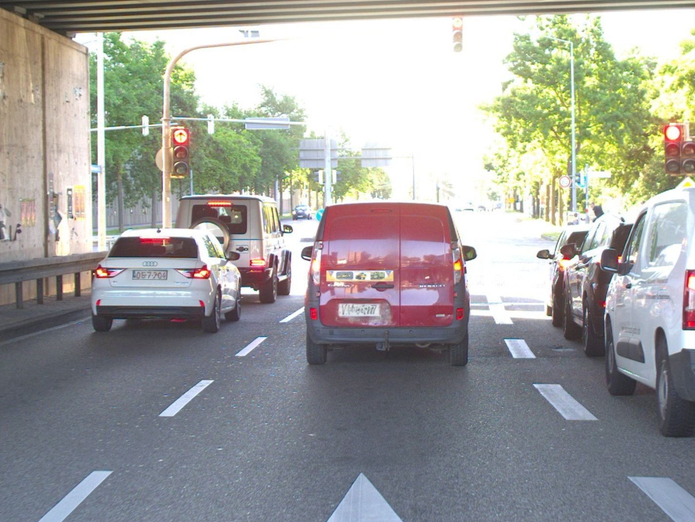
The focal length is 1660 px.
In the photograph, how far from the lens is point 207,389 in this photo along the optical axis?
1542 centimetres

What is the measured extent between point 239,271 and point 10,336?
13.8 ft

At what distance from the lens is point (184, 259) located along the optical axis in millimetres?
22343

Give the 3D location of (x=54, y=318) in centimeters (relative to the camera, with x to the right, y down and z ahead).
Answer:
(-414, 81, 2344)

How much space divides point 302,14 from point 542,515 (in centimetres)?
2256

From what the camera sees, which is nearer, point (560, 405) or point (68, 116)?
point (560, 405)

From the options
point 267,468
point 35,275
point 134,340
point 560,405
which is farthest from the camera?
point 35,275

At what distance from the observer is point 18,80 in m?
26.4

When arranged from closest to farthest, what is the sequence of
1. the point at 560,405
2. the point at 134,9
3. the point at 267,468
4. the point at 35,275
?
the point at 267,468 → the point at 560,405 → the point at 35,275 → the point at 134,9

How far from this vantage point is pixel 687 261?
12.0 metres

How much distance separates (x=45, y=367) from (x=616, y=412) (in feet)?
21.2

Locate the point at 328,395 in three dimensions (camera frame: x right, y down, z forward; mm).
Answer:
(-170, 1214, 15064)

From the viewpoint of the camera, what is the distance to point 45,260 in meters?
28.0

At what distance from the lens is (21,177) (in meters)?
26.5

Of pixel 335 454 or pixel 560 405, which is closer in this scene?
pixel 335 454

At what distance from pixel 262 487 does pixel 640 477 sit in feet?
7.89

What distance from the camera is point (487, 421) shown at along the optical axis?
13282 millimetres

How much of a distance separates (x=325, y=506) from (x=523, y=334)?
14.1 m

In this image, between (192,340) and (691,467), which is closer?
(691,467)

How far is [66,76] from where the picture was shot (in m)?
29.6

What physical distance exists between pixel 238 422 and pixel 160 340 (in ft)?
30.0

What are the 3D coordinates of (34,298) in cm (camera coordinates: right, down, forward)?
(-482, 57, 2541)

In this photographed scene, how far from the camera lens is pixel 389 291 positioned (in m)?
17.4
